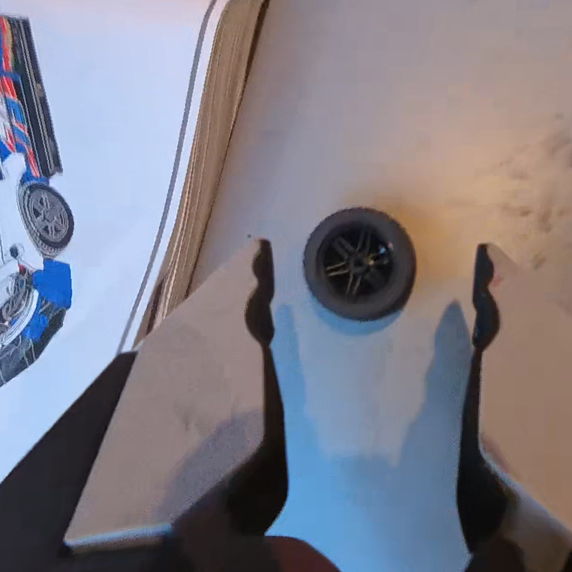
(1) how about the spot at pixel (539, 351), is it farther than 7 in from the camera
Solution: No.
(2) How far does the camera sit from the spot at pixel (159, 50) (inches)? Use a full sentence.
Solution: Looking through the camera, the spot at pixel (159, 50) is about 7.9 in away.
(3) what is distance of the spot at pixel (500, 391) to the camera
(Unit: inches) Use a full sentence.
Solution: Relative to the camera, the spot at pixel (500, 391) sits at a depth of 3.0 in.
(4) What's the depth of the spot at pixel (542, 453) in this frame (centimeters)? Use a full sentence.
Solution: The distance from the camera to the spot at pixel (542, 453) is 6.6 cm.
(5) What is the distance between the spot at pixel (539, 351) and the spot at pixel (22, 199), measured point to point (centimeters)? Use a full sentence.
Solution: The straight-line distance between the spot at pixel (539, 351) and the spot at pixel (22, 199) is 21.3 cm.
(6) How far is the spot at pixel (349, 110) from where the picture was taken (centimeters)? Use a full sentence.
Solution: The depth of the spot at pixel (349, 110) is 21.1 cm.
